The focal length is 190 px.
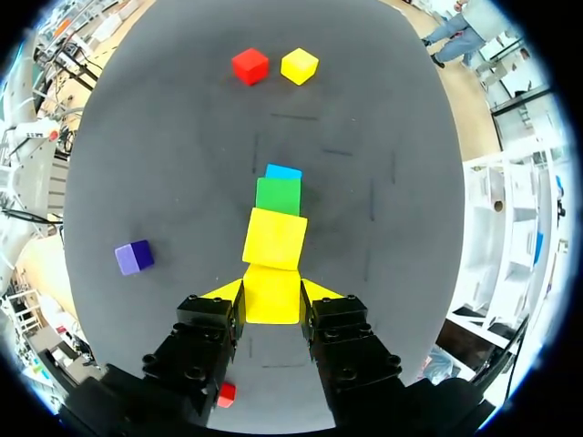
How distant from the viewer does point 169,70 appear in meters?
0.179

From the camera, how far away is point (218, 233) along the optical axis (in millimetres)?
185

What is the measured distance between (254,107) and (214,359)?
0.216 metres

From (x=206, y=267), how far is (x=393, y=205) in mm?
220

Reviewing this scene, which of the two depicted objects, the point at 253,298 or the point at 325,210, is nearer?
the point at 253,298

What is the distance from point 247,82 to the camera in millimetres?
183

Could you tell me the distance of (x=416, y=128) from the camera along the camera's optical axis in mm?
202

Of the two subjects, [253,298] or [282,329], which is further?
[282,329]

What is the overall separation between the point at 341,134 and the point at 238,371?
321 millimetres

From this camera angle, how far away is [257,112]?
0.188m

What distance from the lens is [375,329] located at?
197 millimetres

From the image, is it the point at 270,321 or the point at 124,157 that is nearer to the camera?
the point at 270,321

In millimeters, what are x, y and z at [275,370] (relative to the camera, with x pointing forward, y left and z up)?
(188, 6, -206)

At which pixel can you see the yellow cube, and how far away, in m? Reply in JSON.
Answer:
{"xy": [271, 304], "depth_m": 0.093}

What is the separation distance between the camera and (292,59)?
162 mm

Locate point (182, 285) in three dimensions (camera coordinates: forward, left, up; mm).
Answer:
(181, 106, -80)

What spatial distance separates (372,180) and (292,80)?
0.492ft

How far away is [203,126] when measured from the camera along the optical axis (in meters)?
0.184
